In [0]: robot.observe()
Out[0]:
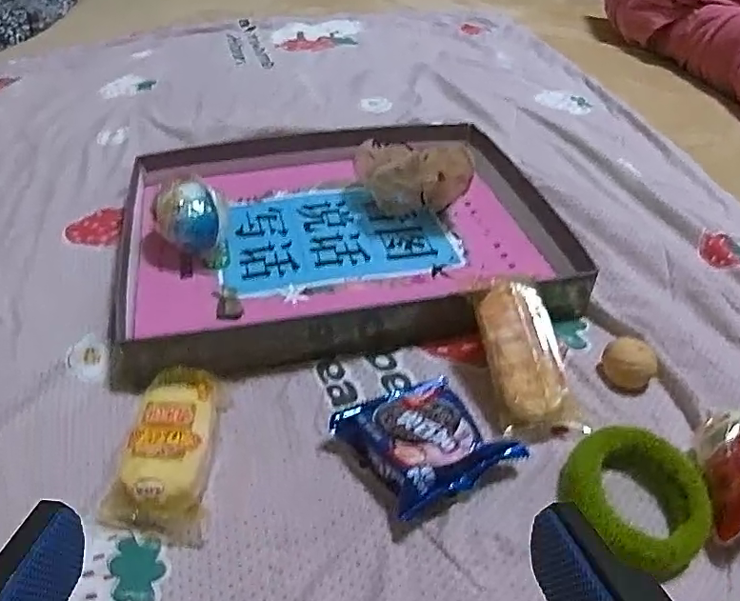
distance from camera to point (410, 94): 62 cm
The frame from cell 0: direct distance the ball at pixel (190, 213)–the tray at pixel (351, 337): 14 cm
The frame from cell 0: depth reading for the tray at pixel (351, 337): 34 cm
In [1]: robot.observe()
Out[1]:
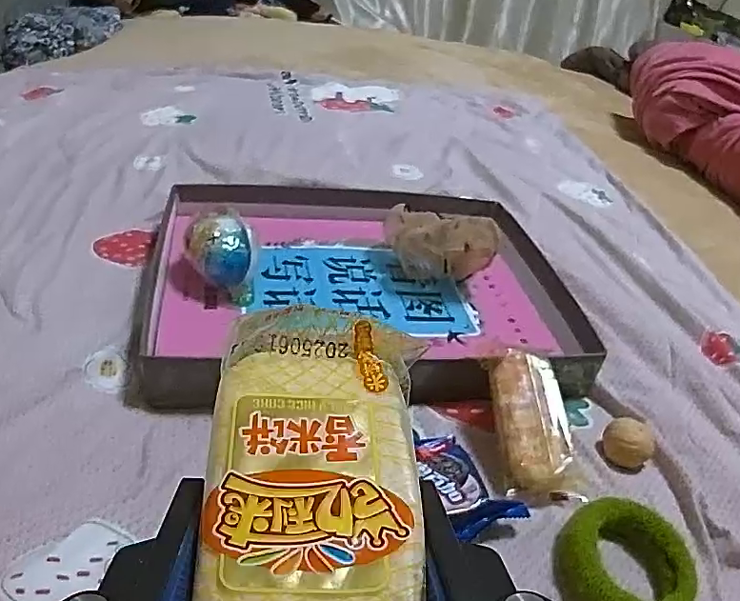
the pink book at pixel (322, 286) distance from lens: 44 cm
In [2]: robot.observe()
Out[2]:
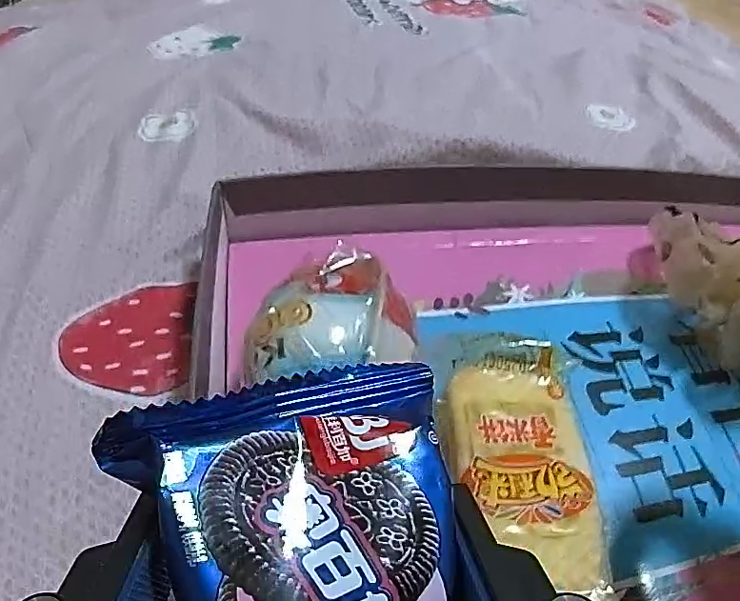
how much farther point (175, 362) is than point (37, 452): 4 cm
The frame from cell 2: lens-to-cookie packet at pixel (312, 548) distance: 9 cm
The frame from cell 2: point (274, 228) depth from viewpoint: 24 cm
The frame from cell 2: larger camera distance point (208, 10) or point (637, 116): point (208, 10)
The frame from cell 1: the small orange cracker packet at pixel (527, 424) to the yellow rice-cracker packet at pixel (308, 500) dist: 24 cm
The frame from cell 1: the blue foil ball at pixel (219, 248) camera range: 39 cm
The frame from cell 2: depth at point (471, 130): 31 cm
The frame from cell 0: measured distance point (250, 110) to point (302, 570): 48 cm
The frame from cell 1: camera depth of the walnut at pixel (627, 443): 33 cm
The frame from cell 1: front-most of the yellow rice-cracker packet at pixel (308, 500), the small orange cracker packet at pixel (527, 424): the yellow rice-cracker packet
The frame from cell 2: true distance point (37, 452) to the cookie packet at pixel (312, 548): 12 cm
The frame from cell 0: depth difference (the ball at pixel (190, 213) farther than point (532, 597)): 15 cm
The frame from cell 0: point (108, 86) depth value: 65 cm
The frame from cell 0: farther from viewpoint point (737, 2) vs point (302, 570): point (737, 2)
